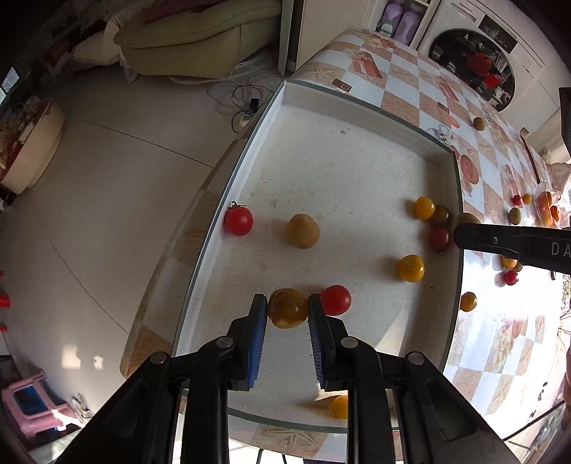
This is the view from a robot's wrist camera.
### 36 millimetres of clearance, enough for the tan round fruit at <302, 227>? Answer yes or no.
yes

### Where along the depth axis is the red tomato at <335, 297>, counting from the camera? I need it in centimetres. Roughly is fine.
15 centimetres

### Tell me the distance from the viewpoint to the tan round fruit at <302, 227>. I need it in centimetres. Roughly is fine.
15 centimetres

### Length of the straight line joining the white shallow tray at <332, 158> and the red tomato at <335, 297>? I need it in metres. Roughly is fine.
0.13 metres

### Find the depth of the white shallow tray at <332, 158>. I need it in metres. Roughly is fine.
0.20 metres

